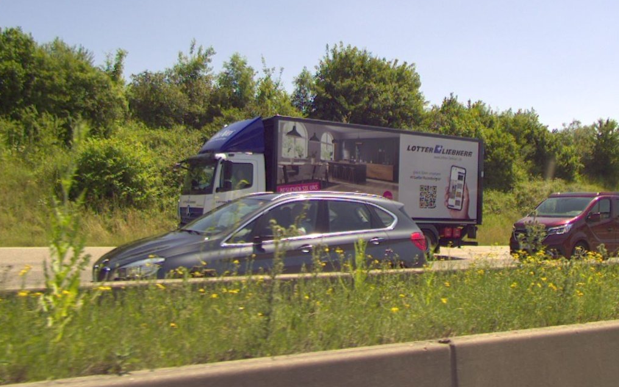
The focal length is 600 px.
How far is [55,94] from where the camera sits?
28.3 m

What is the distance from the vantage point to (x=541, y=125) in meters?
44.9

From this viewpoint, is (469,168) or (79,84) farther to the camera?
(79,84)

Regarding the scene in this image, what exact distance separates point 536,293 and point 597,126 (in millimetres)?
51051

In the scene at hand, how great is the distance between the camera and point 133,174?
25.5 meters

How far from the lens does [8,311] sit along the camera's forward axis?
335 cm

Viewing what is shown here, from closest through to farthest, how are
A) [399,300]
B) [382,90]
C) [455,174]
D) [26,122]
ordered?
[399,300], [455,174], [26,122], [382,90]

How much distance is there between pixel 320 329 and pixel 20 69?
2914 centimetres

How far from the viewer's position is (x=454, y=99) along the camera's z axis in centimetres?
4458

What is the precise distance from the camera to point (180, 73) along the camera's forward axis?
3466 cm

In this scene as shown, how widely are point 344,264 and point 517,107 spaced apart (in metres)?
48.1

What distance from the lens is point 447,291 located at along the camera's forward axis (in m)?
4.06

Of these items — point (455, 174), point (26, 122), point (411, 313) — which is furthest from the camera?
point (26, 122)

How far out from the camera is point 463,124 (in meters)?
39.8

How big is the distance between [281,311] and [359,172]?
43.1 feet

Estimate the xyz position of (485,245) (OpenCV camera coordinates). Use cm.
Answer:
(140, 39, 478)

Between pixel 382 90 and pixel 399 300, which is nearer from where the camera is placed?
pixel 399 300

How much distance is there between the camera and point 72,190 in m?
24.7

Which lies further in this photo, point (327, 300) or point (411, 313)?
point (327, 300)

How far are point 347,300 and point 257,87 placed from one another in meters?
30.8

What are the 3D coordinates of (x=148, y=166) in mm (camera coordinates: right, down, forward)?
(-7192, -1142, 26916)

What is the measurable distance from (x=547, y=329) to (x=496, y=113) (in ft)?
149

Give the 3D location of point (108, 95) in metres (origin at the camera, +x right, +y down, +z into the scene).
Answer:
(-9.75, -4.57, 29.38)
